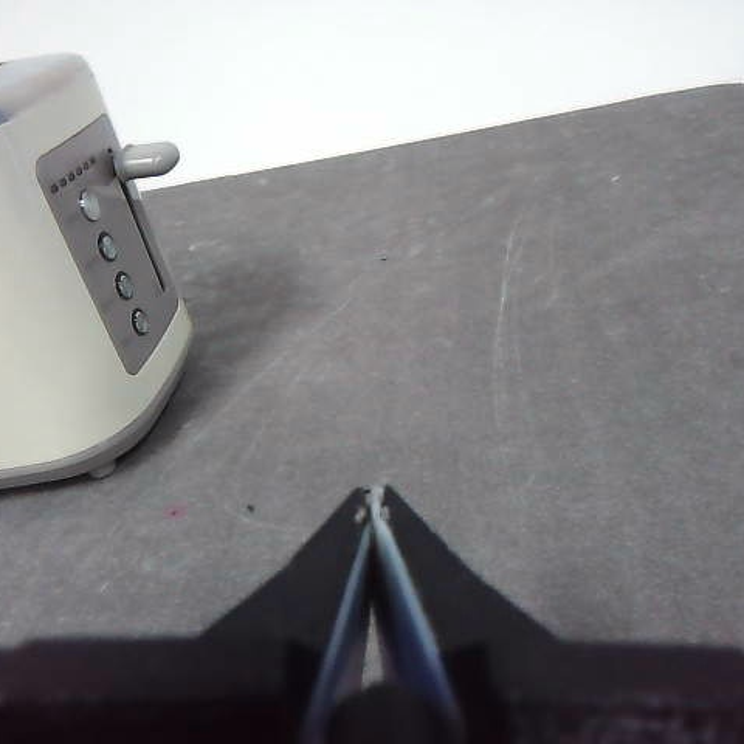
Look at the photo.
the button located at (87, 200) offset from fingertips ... left 0.132 meters, up 0.028 meters, forward 0.225 meters
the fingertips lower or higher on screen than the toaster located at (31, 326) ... lower
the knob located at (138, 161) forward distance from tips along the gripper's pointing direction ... 0.249 meters
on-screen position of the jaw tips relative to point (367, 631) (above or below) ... above
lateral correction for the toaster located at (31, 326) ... left
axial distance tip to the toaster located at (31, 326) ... 0.185 meters
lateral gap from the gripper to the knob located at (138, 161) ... left 0.114 meters
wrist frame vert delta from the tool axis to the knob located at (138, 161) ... up 0.043 meters
